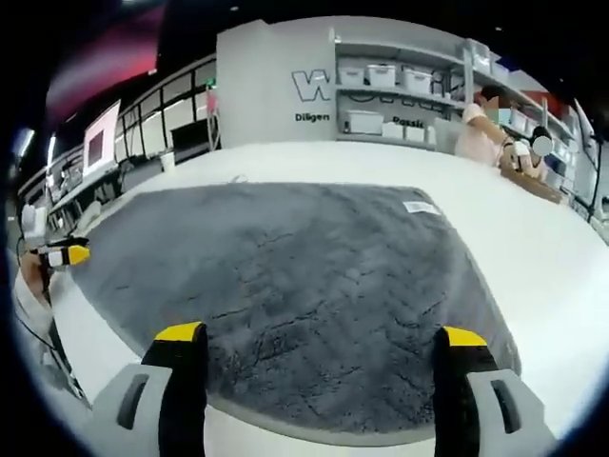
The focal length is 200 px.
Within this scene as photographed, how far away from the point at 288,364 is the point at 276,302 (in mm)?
50

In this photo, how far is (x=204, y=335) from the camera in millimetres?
94

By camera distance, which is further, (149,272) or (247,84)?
(247,84)

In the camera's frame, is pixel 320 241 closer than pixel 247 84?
Yes

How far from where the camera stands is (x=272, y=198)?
0.305 m

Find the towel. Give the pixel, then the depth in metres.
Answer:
(285, 277), 0.161 metres

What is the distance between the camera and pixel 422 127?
2.149 metres

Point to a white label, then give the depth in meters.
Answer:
[421, 207], 0.270 meters

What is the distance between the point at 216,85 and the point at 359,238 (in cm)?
321.6

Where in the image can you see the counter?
[543, 257]

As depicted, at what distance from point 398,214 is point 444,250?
8.6cm

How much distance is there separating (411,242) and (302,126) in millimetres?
2708

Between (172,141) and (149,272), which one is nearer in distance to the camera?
(149,272)

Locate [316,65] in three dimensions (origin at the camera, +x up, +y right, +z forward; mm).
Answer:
(2245, 20, 1941)

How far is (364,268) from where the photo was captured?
0.549 ft

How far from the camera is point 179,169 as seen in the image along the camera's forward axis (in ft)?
2.239

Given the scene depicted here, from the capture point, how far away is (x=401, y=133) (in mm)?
1915

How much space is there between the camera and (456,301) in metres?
0.125

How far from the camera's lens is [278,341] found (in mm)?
112

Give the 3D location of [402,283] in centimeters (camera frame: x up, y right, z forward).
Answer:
(-3.8, 7.0, 14.9)

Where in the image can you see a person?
(481, 128)
